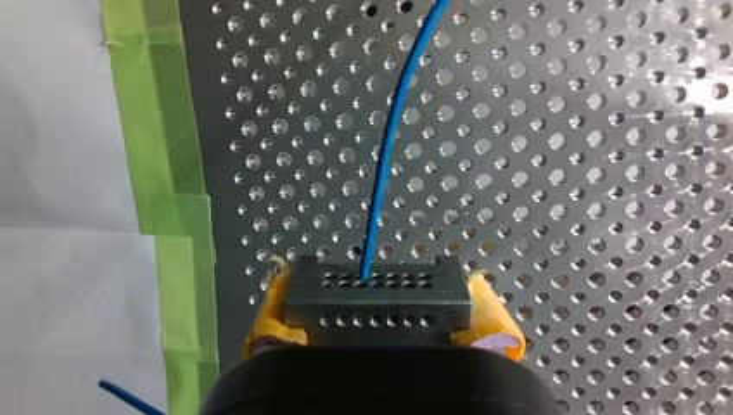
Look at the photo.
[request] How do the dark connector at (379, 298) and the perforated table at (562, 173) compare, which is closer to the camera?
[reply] dark connector
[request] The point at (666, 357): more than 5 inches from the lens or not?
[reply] Yes
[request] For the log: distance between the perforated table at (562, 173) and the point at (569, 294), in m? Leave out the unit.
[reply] 0.07
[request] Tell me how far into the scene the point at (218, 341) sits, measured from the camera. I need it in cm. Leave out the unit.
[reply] 35
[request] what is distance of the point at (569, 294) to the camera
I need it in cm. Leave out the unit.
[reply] 31
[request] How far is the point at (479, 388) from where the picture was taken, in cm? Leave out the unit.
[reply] 8
